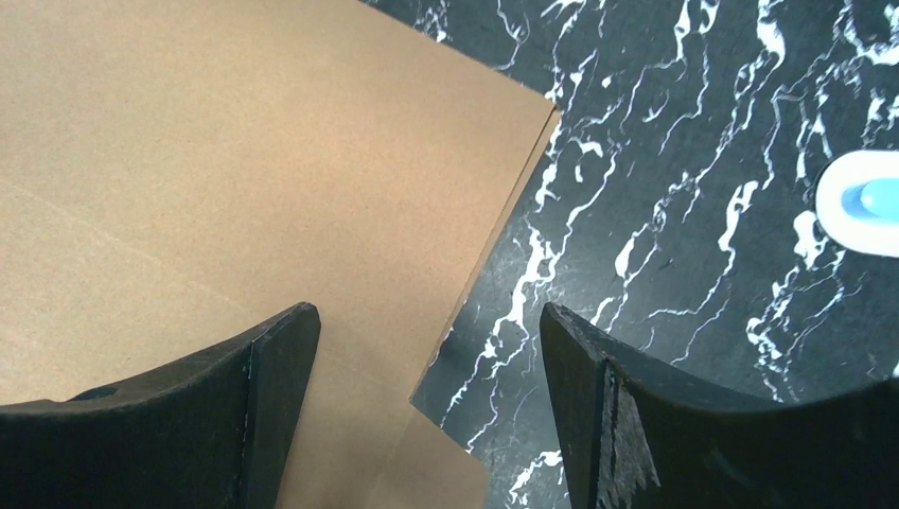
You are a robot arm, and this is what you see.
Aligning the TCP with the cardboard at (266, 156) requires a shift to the left.
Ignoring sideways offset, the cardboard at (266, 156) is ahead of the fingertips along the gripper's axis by 6 centimetres.
